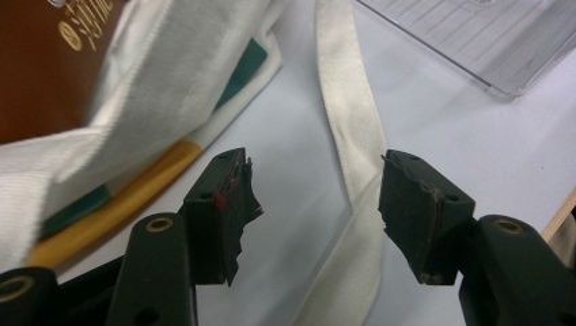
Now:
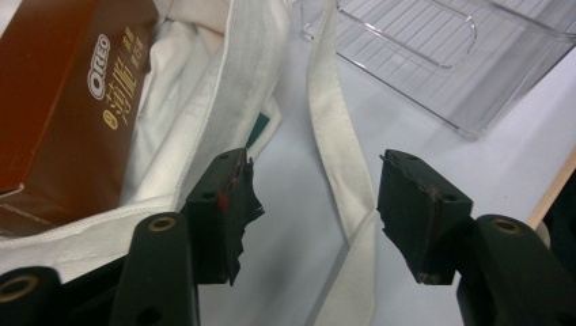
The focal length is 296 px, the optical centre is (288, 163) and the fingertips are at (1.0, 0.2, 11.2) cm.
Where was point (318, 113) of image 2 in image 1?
[327, 53]
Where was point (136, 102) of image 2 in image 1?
[110, 30]
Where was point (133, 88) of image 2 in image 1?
[108, 13]
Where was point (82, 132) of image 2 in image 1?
[26, 37]
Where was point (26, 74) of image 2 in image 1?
out of view
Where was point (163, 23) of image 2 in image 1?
out of view
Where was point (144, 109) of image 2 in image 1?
[121, 41]
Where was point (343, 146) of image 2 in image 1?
[352, 94]
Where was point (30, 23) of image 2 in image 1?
out of view
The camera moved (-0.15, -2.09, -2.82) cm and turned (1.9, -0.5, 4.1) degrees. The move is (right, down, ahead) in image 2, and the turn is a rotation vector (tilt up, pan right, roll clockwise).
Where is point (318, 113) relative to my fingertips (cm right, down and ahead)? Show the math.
Same point in image 1: (327, 53)
Lens distortion: small
With the camera's turn undone = (327, 53) rotated by (-1.9, 0.5, -4.1) degrees = (322, 61)
Shift in y = 61 - 113 = -52 px
Pixels from centre = 61 - 163 = -102 px
Depth = (focal length * move down - pixels from centre * move ahead) / shift = (296 * (-2.09) - (-102) * (-2.82)) / (-52) = (-618.64 - 287.64) / (-52) = -906.28 / (-52) = 17.4 cm
Right of the camera = (x - centre x) * depth / focal length = (318 - 288) * 17.4 / 296 = 1.8 cm
Down from the camera = (y - centre y) * depth / focal length = (113 - 163) * 17.4 / 296 = -2.9 cm
Offset = (right, down, depth) - fingertips = (1.8, -2.9, 17.4) - (1.0, 0.2, 11.2) = (0.8, -3.1, 6.2) cm
Is that point where the fingertips would close? no
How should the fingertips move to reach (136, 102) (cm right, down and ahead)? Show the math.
Same point in image 1: (110, 30)
Lens distortion: small
With the camera's turn undone = (110, 30) rotated by (-1.9, 0.5, -4.1) degrees = (107, 55)
Shift in y = 55 - 102 = -47 px
Pixels from centre = 55 - 163 = -108 px
Depth = (focal length * move down - pixels from centre * move ahead) / shift = (296 * (-2.09) - (-108) * (-2.82)) / (-47) = (-618.64 - 304.56) / (-47) = -923.2 / (-47) = 19.6 cm
Right of the camera = (x - centre x) * depth / focal length = (136 - 288) * 19.6 / 296 = -10.1 cm
Down from the camera = (y - centre y) * depth / focal length = (102 - 163) * 19.6 / 296 = -4.0 cm
Offset = (right, down, depth) - fingertips = (-10.1, -4.0, 19.6) - (1.0, 0.2, 11.2) = (-11.1, -4.2, 8.4) cm
Is that point where the fingertips would close? no
